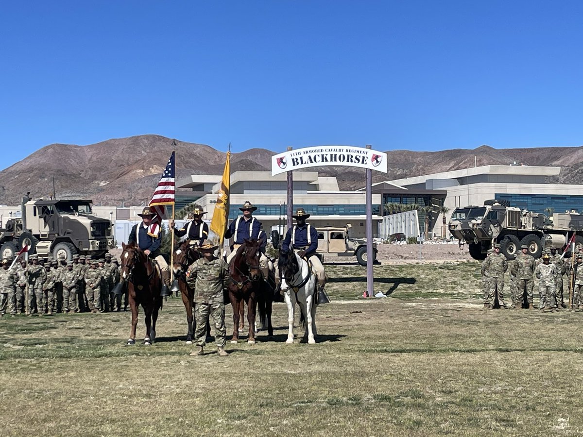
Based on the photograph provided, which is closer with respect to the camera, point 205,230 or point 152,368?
point 152,368

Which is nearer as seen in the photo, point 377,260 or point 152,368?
point 152,368

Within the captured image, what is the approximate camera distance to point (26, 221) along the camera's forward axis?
1462 inches

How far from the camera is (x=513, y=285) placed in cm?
2214

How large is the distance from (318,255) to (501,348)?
4013 mm

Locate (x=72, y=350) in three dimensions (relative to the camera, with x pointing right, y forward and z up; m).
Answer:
(-3.89, 13.10, -2.35)

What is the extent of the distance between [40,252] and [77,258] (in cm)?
1231

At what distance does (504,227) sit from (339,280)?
12003 millimetres

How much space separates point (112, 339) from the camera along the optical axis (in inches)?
601

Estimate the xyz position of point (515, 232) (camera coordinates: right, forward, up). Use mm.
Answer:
(12034, 39625, -745)

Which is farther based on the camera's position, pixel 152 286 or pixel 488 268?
pixel 488 268

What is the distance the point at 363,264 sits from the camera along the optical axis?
37594 millimetres

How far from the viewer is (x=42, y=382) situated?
9.95m

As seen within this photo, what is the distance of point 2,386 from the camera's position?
9.67m

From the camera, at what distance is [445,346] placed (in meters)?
13.2

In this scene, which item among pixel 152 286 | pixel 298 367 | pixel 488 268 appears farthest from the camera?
pixel 488 268

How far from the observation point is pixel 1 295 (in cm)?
2291

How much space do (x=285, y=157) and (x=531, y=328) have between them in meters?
13.0

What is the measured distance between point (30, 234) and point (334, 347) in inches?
1065

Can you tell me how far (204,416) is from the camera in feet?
26.0

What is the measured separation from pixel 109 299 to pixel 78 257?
2.24 metres

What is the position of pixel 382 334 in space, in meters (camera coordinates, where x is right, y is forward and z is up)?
(1.94, 15.65, -2.46)

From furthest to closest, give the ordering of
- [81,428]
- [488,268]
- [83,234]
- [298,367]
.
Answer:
[83,234] → [488,268] → [298,367] → [81,428]
